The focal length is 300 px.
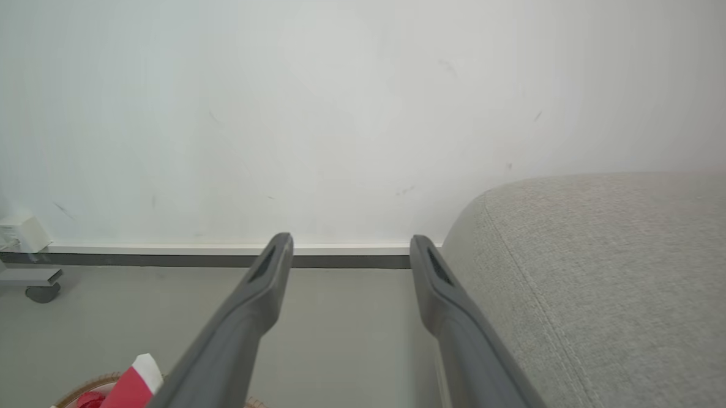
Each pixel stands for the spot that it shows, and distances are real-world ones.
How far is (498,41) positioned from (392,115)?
0.20m

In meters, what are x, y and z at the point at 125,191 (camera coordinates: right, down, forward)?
(-0.543, -0.029, 0.662)

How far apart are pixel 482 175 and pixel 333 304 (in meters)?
0.40

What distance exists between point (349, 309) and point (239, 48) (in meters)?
0.53

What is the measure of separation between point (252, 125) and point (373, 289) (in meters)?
0.42

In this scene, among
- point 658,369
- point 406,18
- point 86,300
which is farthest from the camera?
point 86,300

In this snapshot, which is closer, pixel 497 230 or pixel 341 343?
pixel 497 230

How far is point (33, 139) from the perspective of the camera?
0.61 m

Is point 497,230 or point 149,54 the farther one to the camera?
point 149,54

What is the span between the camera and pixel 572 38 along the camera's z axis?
471 mm

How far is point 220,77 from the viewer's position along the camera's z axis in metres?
0.53

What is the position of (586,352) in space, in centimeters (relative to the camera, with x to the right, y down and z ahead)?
(13.0, 8.6, 16.7)

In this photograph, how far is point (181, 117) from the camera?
1.872 feet

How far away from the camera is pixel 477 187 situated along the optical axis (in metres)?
0.60

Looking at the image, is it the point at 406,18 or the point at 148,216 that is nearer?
the point at 406,18

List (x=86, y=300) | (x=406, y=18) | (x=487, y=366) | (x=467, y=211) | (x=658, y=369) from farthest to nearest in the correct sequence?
(x=86, y=300), (x=406, y=18), (x=467, y=211), (x=658, y=369), (x=487, y=366)

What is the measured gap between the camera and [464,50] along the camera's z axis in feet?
1.61

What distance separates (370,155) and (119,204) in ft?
1.98

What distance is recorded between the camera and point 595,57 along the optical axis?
18.92 inches

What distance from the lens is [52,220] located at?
2.362 ft

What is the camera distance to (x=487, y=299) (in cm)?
25.1

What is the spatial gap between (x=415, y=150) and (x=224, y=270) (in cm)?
55.1

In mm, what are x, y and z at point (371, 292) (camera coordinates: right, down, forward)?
(18, 197, 656)
